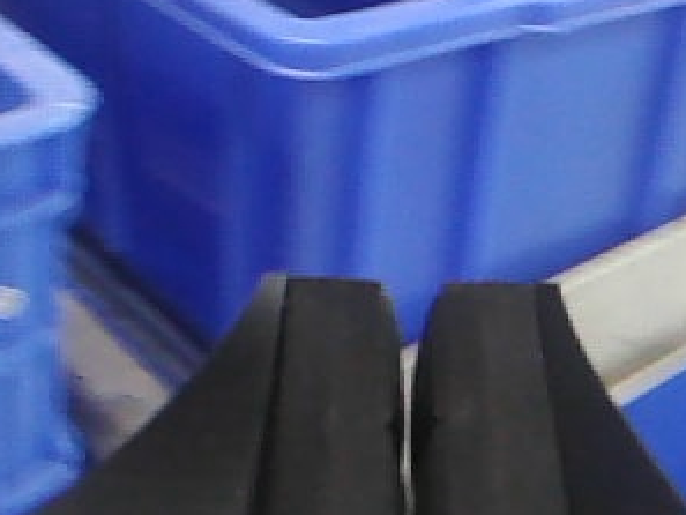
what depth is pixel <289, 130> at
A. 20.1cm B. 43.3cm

B. 43.3cm

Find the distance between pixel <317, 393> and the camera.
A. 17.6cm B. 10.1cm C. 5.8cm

B. 10.1cm

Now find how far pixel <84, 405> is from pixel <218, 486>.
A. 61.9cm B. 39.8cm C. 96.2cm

B. 39.8cm

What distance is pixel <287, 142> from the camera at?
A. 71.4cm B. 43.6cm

B. 43.6cm

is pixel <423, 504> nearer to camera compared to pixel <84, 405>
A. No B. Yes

B. Yes

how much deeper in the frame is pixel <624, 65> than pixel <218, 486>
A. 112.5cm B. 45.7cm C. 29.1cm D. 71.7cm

B. 45.7cm

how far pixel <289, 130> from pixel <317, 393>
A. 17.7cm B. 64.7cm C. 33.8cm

C. 33.8cm

